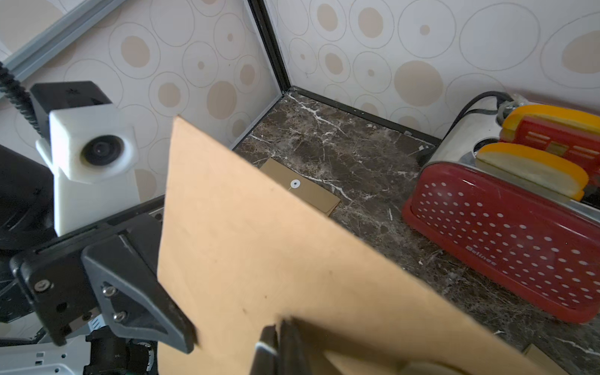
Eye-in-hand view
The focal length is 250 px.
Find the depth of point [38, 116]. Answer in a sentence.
The distance between the lens and point [38, 116] is 11.7 cm.
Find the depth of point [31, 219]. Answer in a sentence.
The distance between the lens and point [31, 219] is 17.3 cm.
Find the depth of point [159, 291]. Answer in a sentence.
The distance between the lens and point [159, 291] is 13.5 cm.
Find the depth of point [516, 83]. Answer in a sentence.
The distance between the lens and point [516, 83] is 45.9 cm.
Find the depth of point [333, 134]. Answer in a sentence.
The distance between the lens and point [333, 134] is 69.8 cm.
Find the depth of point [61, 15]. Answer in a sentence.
The distance between the lens and point [61, 15] is 42.9 cm.
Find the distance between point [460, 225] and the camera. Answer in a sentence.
From the lens, point [460, 225] is about 40.6 cm away.
